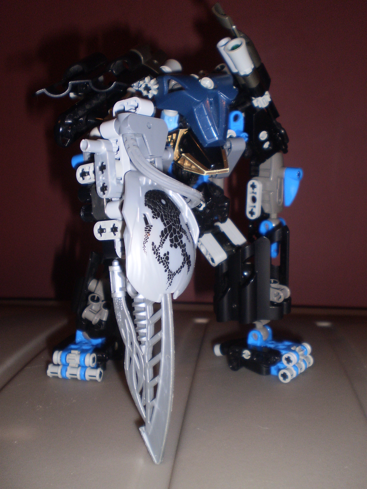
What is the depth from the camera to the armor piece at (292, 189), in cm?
30.6
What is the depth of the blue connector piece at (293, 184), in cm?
30.6
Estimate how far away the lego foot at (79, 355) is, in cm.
29.8
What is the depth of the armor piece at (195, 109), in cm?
26.4
